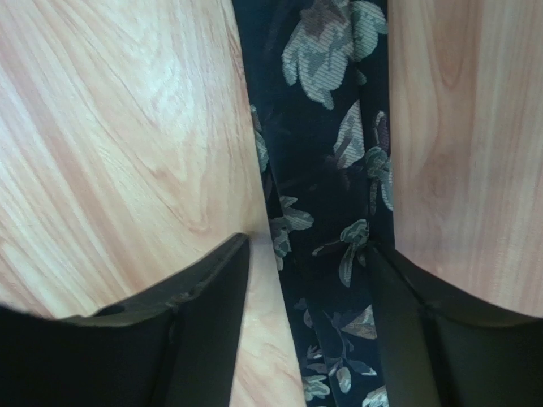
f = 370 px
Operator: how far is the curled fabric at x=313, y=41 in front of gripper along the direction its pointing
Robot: 1.9 centimetres
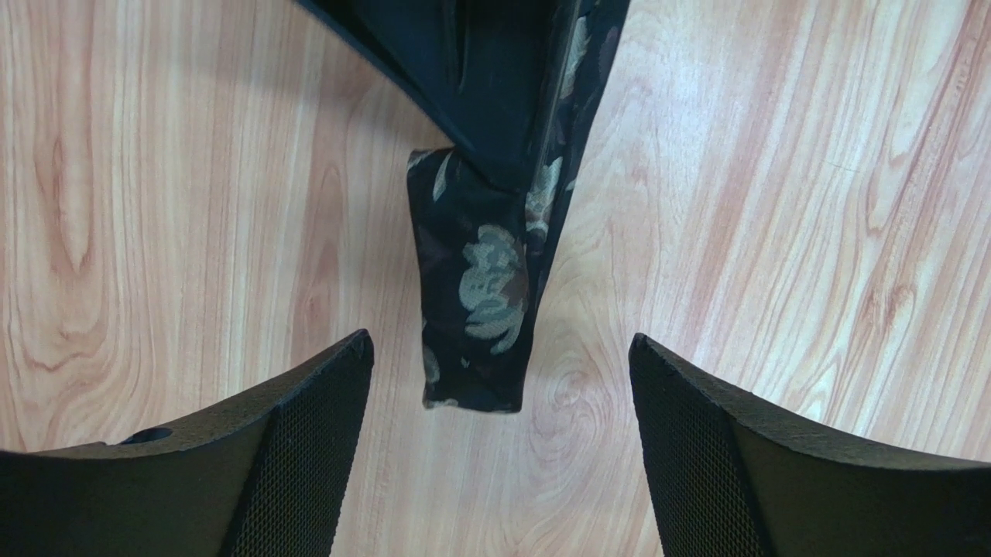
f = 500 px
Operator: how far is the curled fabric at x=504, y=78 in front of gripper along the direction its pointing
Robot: 3.0 centimetres
